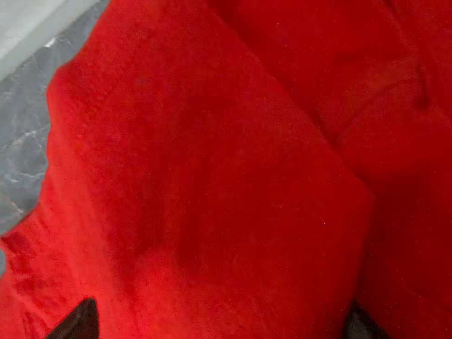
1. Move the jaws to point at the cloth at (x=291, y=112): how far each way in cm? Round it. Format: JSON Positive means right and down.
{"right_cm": 2, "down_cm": -5}
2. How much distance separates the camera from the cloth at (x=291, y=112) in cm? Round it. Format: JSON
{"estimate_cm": 10}
